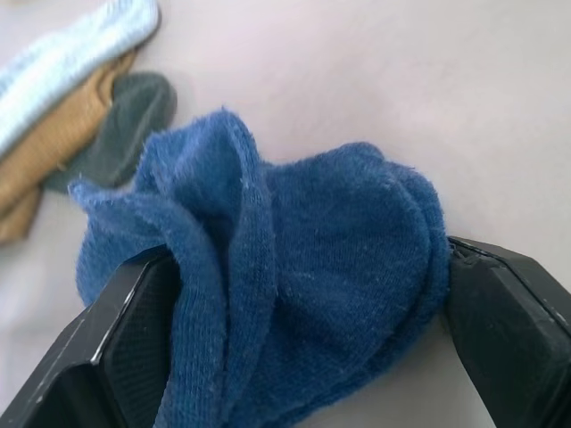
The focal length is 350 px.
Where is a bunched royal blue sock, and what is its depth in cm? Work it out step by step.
Pixel: (294, 268)
Edges: (189, 124), (344, 396)
Apparent size = √((344 − 189)² + (396 − 124)²) = 313 px
Real size ≈ 8.5 cm
Distance = focal length × real size / apparent size = 350 × 8.5 / 313 = 9.5 cm
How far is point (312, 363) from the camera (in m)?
0.083
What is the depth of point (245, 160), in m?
0.087
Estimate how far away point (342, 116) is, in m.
0.141
